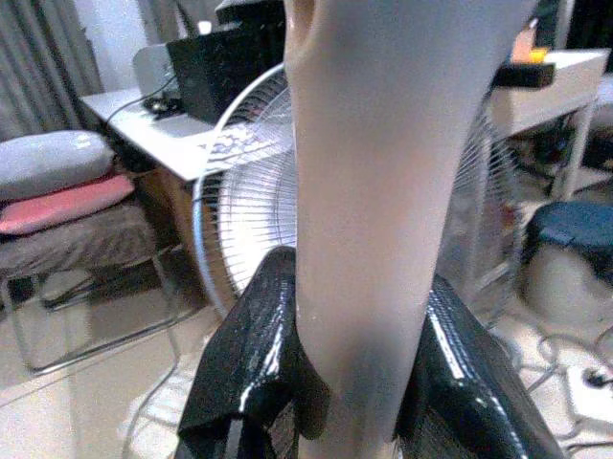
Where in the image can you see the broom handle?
[374,220]

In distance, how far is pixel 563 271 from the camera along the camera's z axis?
99.6cm

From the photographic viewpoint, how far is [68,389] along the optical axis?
104.2cm

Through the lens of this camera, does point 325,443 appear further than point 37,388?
No

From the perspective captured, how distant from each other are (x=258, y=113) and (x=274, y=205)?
112mm

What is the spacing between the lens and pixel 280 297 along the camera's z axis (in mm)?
64

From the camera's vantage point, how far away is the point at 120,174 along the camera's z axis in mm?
1185

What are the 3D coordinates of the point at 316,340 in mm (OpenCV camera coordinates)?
(1, 17, 61)

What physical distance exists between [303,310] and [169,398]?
1.06m

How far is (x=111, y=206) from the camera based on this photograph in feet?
3.84

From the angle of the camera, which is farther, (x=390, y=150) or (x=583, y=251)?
(x=583, y=251)

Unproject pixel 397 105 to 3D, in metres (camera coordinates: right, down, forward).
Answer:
(0.013, -0.018, 0.055)

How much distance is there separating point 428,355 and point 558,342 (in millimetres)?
1195

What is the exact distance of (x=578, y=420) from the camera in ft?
2.83

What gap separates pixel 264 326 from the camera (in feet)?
0.20

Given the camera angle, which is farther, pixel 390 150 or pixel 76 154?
pixel 76 154

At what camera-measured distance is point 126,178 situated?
3.865ft

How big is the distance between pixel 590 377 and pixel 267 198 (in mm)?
933
